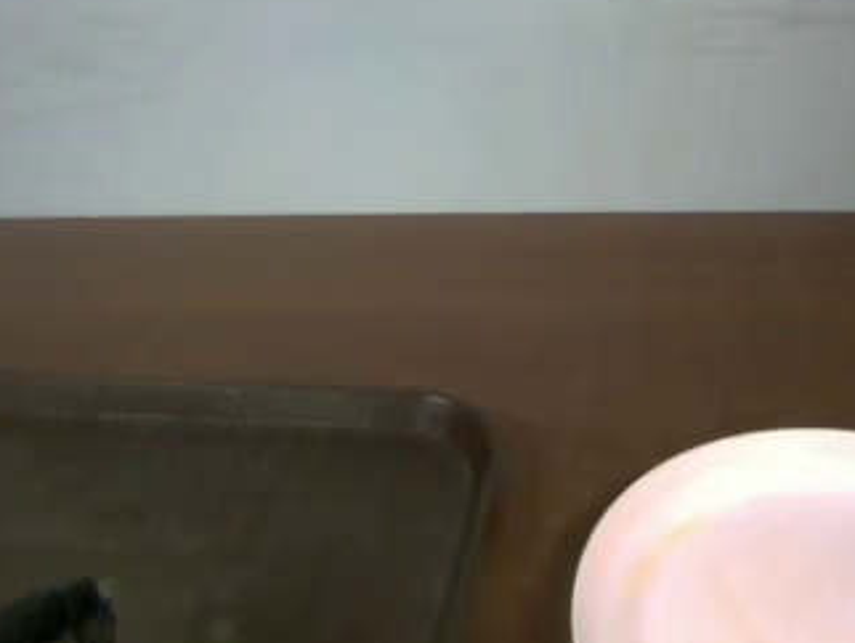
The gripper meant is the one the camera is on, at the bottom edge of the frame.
### Where along the depth axis is the plate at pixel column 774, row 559, counting from the camera?
315 mm.

### Should the hand be moved left or right to match up with the plate?
Right.

